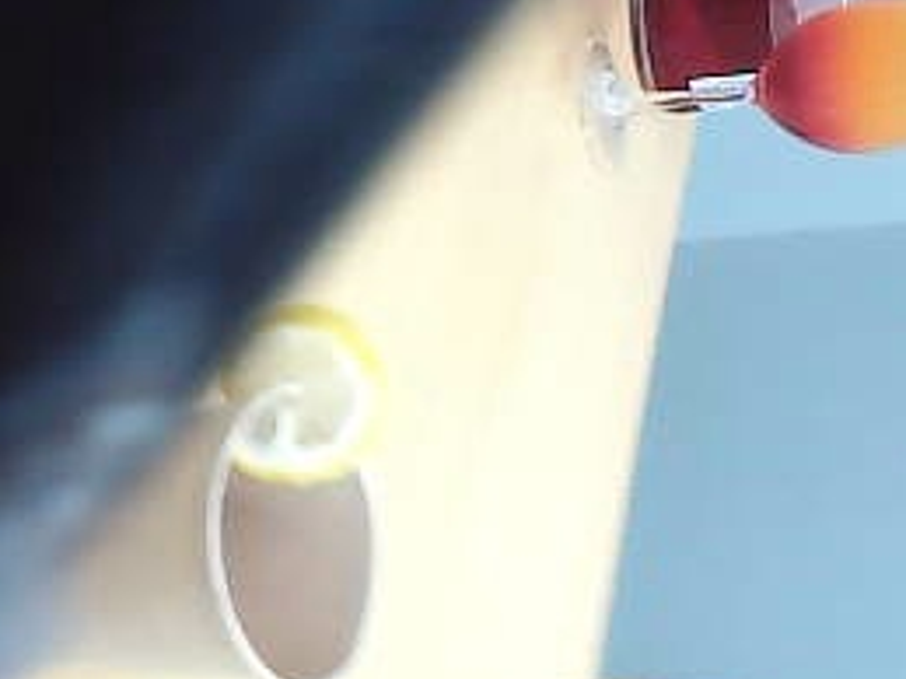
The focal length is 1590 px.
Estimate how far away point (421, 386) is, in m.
0.663
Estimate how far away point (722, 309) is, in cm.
252.9
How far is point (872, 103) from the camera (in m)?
0.830
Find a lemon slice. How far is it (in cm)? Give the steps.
Pixel: (299, 435)
Opposite edges: (300, 306), (300, 481)
Span in the image = 481 - 306 = 175 px
Real span ≈ 4.2 cm
Distance = focal length × real span / span in the image = 1590 × 4.2 / 175 = 38.2 cm
